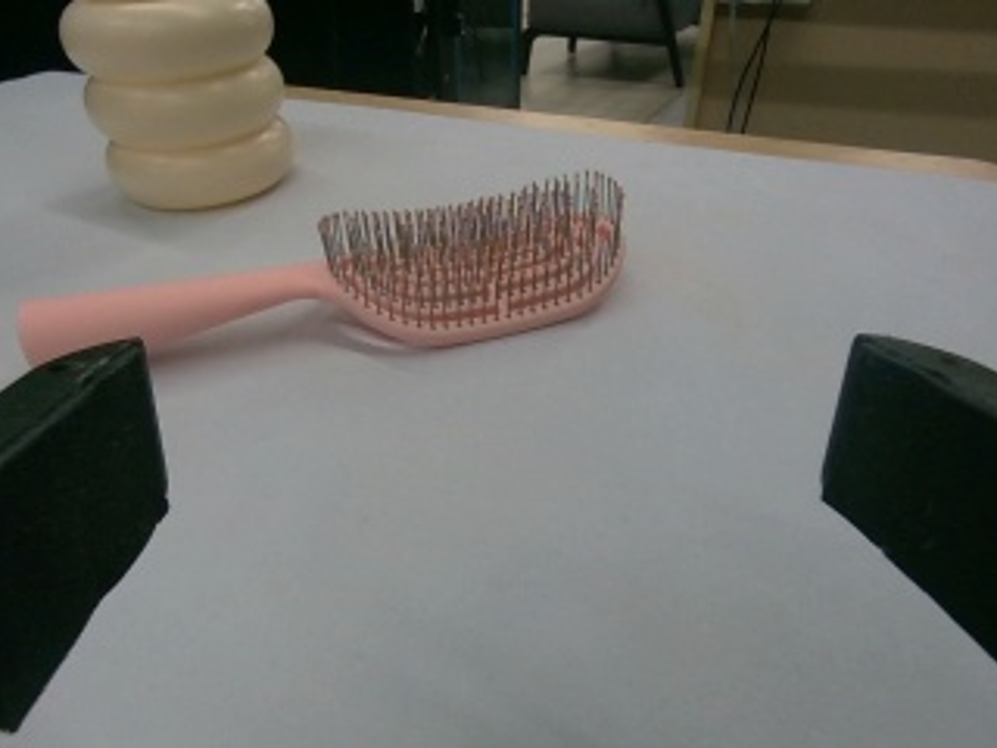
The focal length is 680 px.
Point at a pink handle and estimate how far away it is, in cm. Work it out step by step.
Pixel: (157, 313)
Opposite edges: (19, 335), (337, 292)
Size in the image = √((337 − 19)² + (335 − 292)²) = 321 px
Real size ≈ 10.9 cm
Distance from the camera = focal length × real size / size in the image = 680 × 10.9 / 321 = 23.1 cm
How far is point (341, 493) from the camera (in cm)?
19.1
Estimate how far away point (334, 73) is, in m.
1.469
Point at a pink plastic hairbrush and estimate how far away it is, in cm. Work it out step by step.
Pixel: (475, 272)
Opposite edges: (19, 339), (622, 242)
Size in the image = √((622 − 19)² + (339 − 242)²) = 611 px
Real size ≈ 22.4 cm
Distance from the camera = focal length × real size / size in the image = 680 × 22.4 / 611 = 24.9 cm
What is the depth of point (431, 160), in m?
0.411
